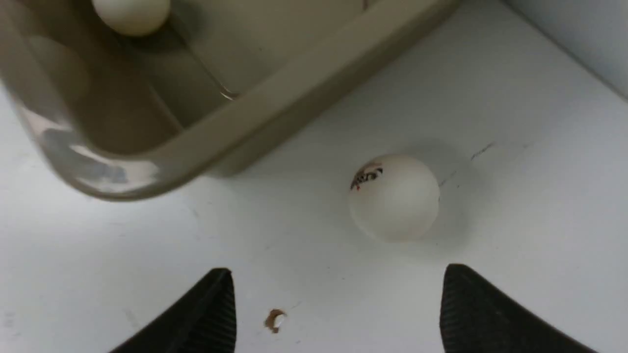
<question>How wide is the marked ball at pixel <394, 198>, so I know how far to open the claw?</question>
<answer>Maybe 4.2 cm.</answer>
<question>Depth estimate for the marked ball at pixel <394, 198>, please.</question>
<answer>That's 19.3 cm.</answer>
